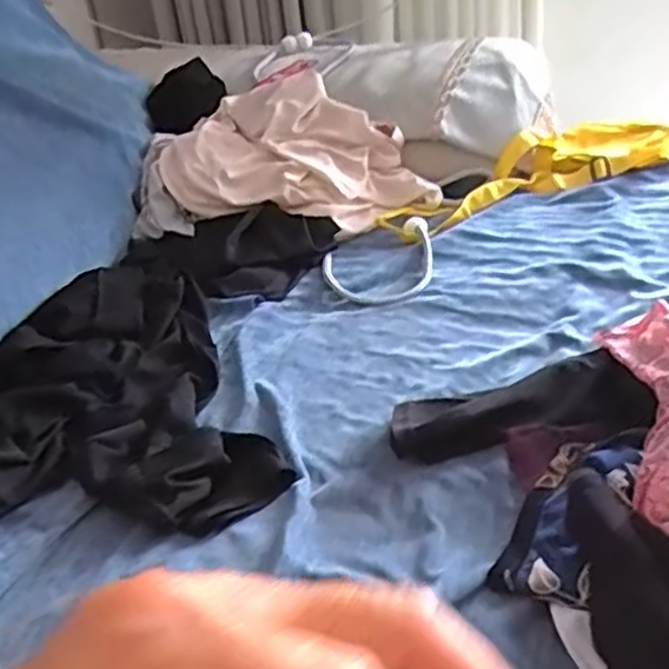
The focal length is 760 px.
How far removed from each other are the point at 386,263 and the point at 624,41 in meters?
0.98

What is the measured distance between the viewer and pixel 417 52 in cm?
108.3

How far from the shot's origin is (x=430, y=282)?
809 millimetres

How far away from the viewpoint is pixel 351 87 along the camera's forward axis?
102.9 centimetres

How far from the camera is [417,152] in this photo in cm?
100.1

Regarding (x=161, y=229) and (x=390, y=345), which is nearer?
(x=390, y=345)

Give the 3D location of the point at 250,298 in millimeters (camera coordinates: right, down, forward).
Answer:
(-91, -39, 815)

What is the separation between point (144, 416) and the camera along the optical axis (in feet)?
2.13

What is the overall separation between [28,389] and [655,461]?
49.3 cm

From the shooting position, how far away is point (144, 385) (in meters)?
0.68

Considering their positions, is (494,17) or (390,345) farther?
(494,17)

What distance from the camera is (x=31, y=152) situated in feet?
2.73

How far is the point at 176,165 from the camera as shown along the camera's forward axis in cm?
94.2

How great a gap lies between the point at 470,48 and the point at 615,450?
0.73 metres

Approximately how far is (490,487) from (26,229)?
1.807 feet

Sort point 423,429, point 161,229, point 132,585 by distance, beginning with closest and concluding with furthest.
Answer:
point 132,585
point 423,429
point 161,229

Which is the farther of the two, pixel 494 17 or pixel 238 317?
pixel 494 17

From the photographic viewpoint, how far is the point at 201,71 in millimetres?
1092

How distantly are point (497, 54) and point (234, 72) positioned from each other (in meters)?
0.38

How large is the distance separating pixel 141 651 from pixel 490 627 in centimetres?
36.0

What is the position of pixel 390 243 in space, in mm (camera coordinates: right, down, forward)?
(66, -108, 894)

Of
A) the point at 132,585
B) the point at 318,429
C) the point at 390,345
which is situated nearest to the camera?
the point at 132,585

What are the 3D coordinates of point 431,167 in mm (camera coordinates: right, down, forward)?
(129, -221, 1005)
